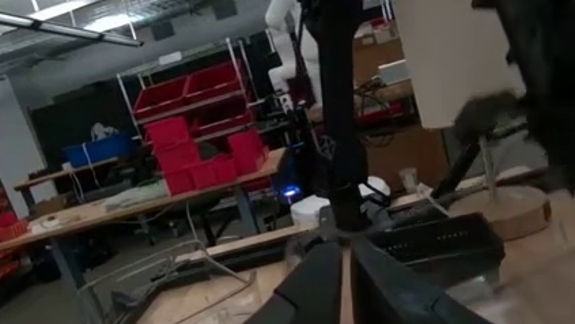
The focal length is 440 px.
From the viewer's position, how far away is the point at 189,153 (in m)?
2.505

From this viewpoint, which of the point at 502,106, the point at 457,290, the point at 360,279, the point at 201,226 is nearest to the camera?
the point at 360,279

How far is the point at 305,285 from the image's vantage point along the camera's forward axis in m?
0.077

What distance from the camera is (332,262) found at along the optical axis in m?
0.088

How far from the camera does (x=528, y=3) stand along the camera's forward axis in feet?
1.147

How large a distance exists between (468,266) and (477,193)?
0.286 metres

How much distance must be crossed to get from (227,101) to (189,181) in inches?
45.39

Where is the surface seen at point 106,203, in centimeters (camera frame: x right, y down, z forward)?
(-117.5, 27.4, 292.2)

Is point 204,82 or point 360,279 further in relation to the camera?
point 204,82

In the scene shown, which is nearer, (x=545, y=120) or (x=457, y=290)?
(x=545, y=120)

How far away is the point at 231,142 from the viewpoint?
8.117ft

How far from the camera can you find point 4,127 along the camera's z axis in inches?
204.37

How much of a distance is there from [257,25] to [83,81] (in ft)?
6.805

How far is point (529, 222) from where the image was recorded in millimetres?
588

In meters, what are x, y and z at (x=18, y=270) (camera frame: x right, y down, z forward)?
(-2.463, 0.995, 4.097)

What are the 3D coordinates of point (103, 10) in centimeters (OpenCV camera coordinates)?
(-194.2, -160.5, 486.7)

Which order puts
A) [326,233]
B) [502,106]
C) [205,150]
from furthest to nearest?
[205,150] > [326,233] > [502,106]

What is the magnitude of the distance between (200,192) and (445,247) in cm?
202.9

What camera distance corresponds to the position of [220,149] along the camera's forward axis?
2.691 metres

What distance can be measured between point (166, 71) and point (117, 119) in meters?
0.778

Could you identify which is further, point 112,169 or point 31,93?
point 31,93

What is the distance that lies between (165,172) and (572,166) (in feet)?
7.690

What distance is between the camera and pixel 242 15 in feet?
16.617
